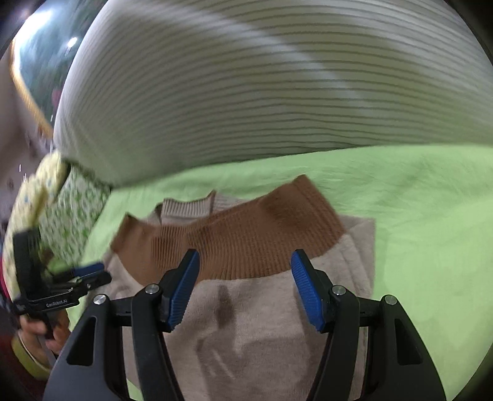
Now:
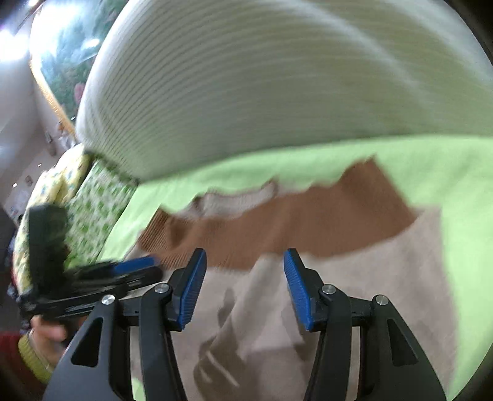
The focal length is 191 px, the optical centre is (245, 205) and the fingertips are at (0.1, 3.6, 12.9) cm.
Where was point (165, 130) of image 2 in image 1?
[130, 144]
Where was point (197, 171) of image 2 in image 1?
[159, 181]
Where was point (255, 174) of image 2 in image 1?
[205, 186]
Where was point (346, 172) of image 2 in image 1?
[279, 187]
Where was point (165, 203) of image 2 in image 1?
[130, 211]
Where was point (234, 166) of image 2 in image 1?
[188, 177]
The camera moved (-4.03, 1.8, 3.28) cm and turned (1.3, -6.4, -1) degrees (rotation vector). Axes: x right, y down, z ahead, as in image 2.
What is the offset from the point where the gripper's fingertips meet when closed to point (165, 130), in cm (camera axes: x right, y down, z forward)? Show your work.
Same point in image 1: (130, 144)
Lens distortion: too large to triangulate
Estimated depth ≈ 27.7 cm
Right of the camera ≈ -13.2 cm
Down from the camera ≈ -12.3 cm
Offset = (right, down, depth) - fingertips = (-13.2, -12.3, 27.7) - (0.1, 3.6, 12.9) = (-13.3, -15.9, 14.8) cm
Is that point where the fingertips would close? no
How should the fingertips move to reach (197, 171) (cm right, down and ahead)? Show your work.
Same point in image 1: (159, 181)
Lens distortion: too large to triangulate
Estimated depth ≈ 31.9 cm
Right of the camera ≈ -8.3 cm
Down from the camera ≈ -5.8 cm
Offset = (right, down, depth) - fingertips = (-8.3, -5.8, 31.9) - (0.1, 3.6, 12.9) = (-8.4, -9.4, 19.0) cm
Is that point where the fingertips would close? no
